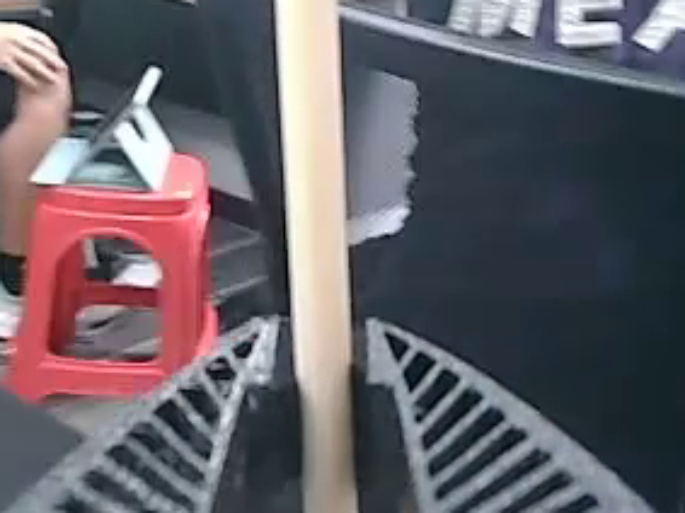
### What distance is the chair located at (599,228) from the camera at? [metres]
0.631 metres

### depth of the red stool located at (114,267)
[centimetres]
196.0 centimetres

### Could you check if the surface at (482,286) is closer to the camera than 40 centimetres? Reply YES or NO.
NO

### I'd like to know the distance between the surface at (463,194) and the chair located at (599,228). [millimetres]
92 millimetres

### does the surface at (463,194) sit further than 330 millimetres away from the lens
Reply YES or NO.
YES

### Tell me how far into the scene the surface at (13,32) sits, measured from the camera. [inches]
70.5 inches

